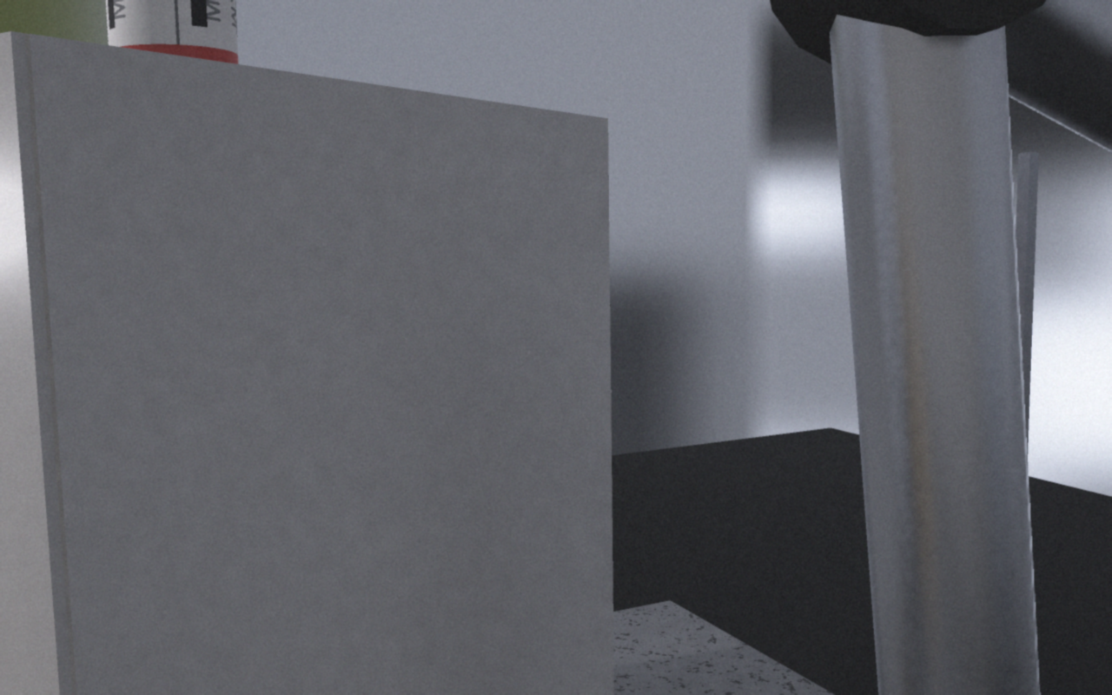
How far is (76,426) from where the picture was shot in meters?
0.484

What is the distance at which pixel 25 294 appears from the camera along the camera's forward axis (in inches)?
18.42

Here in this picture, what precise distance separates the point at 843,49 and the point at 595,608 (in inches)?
21.85

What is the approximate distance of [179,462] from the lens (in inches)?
20.98

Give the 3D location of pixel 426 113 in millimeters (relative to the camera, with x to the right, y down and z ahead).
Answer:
(-82, -149, 681)

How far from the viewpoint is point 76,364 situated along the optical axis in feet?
1.584

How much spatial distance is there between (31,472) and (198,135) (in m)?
0.180

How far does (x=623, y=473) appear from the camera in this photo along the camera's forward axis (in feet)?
18.492

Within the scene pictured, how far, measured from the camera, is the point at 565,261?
2.724 ft

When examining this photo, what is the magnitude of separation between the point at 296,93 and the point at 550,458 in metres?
0.357

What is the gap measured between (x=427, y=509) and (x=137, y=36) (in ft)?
1.092

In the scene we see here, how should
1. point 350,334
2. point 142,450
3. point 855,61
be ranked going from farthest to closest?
point 350,334
point 142,450
point 855,61

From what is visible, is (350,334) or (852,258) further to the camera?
(350,334)

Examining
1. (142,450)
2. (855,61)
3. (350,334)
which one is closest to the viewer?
(855,61)

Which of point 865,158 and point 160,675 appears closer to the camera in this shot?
point 865,158

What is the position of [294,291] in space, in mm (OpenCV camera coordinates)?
(-145, -31, 593)

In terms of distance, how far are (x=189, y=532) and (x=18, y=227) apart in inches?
6.75

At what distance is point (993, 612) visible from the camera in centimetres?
49.0

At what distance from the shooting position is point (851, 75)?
18.90 inches

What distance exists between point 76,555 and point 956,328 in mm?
410

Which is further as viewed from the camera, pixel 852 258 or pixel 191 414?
pixel 191 414

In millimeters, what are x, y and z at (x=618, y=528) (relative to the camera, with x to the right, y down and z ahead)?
(270, 787, 4636)

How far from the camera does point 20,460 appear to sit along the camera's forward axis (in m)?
0.484
